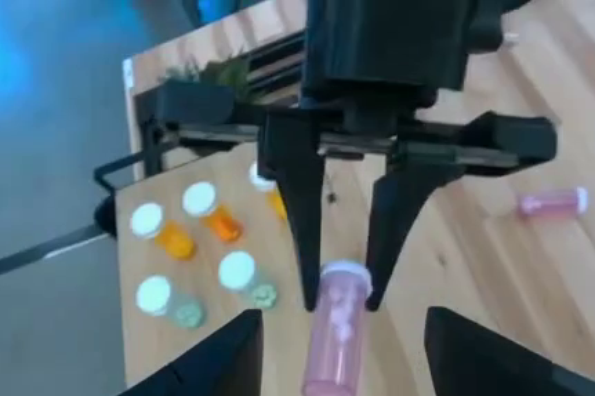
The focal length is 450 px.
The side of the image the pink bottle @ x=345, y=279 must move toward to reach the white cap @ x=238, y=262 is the left.
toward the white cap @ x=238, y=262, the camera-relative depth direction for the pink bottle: farther
